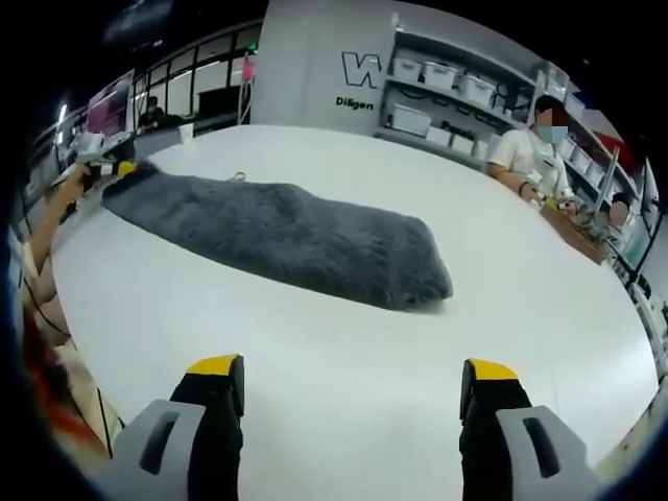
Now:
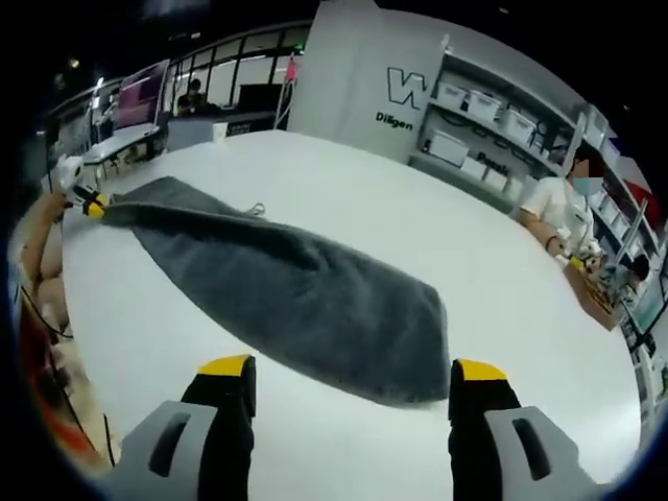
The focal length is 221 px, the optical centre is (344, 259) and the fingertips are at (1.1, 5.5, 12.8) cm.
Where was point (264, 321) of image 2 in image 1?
[259, 250]
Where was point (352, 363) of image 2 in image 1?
[349, 276]
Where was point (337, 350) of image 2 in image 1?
[333, 264]
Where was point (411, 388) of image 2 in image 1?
[411, 289]
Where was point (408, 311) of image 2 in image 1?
[395, 232]
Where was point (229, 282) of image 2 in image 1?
[220, 228]
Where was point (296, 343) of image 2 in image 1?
[293, 262]
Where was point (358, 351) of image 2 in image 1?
[354, 266]
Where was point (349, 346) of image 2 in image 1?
[344, 262]
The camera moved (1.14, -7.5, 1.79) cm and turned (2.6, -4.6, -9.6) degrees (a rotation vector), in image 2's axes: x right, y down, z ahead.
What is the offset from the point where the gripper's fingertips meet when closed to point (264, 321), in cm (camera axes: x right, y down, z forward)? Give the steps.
In image 1: (259, 250)
Lens distortion: too large to triangulate
Depth ≈ 20.6 cm
Right of the camera ≈ -8.1 cm
Down from the camera ≈ 6.3 cm
From the fingertips = (right, down, depth) − fingertips = (-8.1, 6.3, 20.6) − (1.1, 5.5, 12.8) = (-9.2, 0.8, 7.8) cm
Between the fingers? no
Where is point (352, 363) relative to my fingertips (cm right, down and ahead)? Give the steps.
In image 1: (349, 276)
Lens distortion: too large to triangulate
Depth ≈ 19.2 cm
Right of the camera ≈ 0.7 cm
Down from the camera ≈ 9.8 cm
From the fingertips = (right, down, depth) − fingertips = (0.7, 9.8, 19.2) − (1.1, 5.5, 12.8) = (-0.4, 4.3, 6.4) cm
Between the fingers? no
